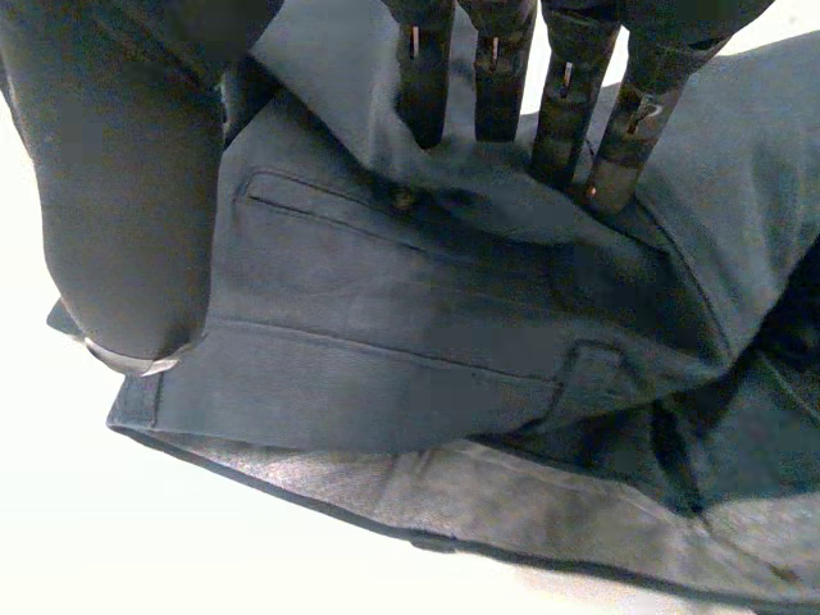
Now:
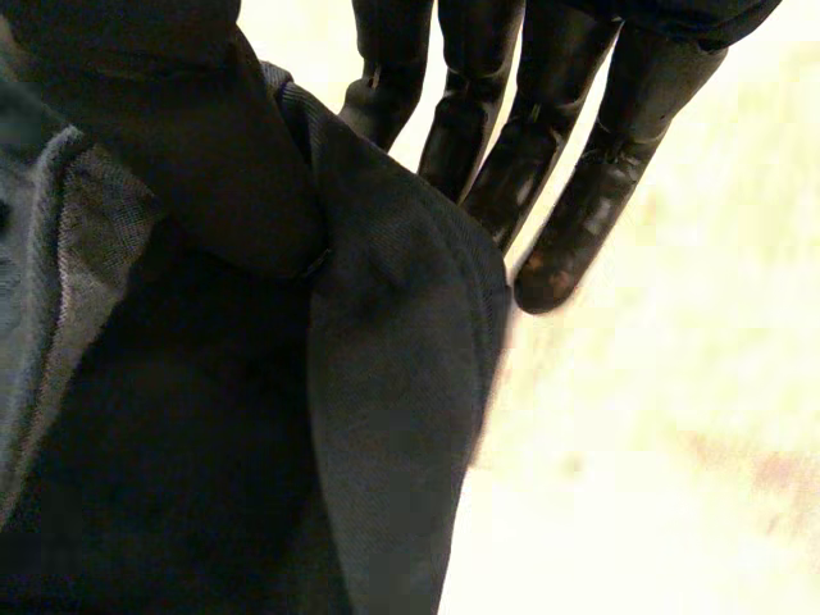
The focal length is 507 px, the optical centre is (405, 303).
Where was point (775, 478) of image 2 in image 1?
out of view
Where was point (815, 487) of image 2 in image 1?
out of view
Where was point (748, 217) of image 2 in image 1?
out of view
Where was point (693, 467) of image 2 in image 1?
out of view
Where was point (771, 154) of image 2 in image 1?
out of view
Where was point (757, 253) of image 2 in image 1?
out of view
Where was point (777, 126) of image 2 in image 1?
out of view
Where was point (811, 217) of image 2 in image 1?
out of view
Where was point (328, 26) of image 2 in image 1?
out of view
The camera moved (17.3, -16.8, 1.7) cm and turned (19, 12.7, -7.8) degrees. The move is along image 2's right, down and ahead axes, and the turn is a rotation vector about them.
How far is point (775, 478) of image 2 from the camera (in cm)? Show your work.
Same point in image 1: out of view, so can't triangulate
Estimated depth ≈ 51.5 cm
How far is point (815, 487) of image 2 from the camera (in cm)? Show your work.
Same point in image 1: out of view, so can't triangulate
Estimated depth ≈ 49.8 cm
